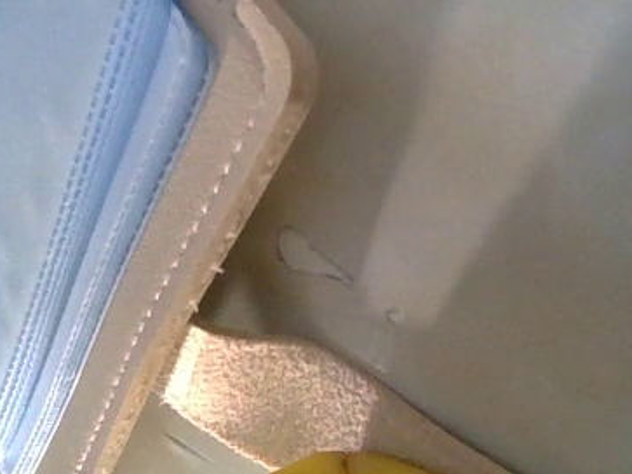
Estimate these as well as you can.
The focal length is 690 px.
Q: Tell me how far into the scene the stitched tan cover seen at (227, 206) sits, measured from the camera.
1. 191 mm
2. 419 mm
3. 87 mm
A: 3. 87 mm
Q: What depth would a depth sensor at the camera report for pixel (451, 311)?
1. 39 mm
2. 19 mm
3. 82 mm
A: 3. 82 mm
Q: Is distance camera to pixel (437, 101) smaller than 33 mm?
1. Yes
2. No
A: 2. No
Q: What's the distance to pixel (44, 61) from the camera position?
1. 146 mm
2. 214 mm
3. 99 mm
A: 3. 99 mm
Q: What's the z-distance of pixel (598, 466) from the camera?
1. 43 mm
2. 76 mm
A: 2. 76 mm
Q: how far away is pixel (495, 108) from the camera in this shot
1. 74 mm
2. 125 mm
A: 1. 74 mm
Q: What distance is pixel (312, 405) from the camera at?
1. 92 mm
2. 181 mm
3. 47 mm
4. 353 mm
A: 1. 92 mm
